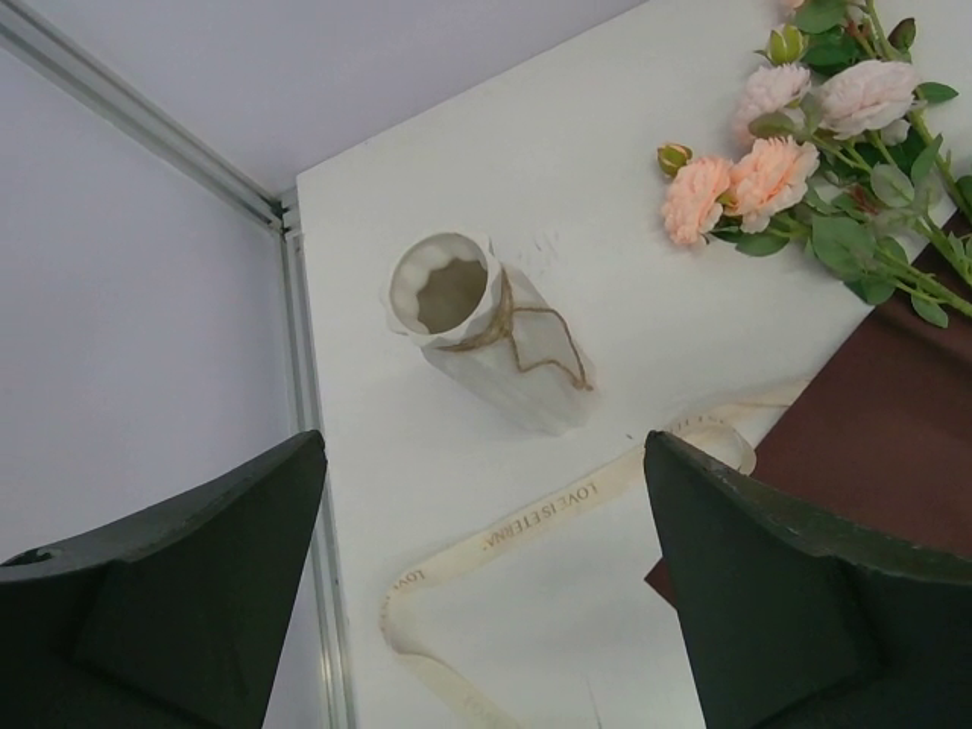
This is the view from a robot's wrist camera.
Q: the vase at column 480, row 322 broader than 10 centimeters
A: no
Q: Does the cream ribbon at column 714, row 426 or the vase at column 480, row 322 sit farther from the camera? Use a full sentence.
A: As for the cream ribbon at column 714, row 426 and the vase at column 480, row 322, the farther away is the cream ribbon.
